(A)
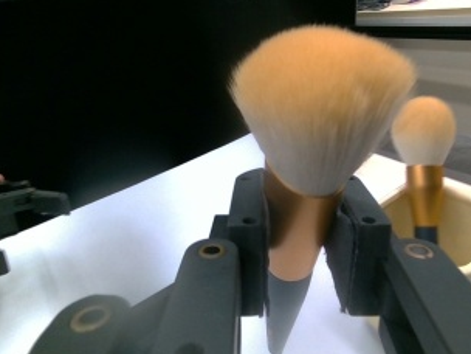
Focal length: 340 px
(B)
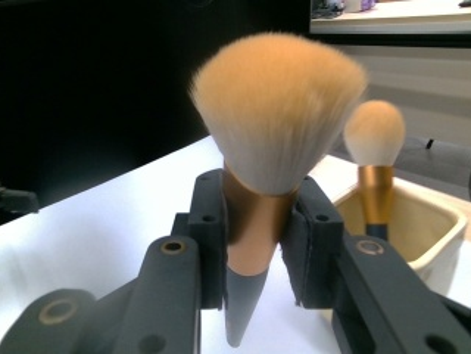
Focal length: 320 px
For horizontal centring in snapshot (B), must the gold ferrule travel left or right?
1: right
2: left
2
